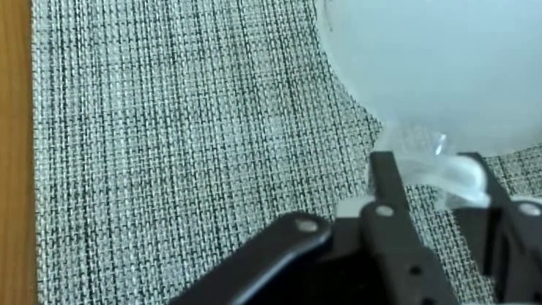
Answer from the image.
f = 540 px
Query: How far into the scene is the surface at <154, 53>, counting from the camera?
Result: 9.4 inches
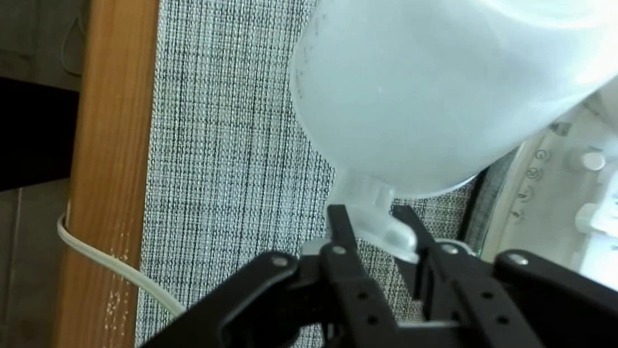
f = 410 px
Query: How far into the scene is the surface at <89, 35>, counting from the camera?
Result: 10.1 inches
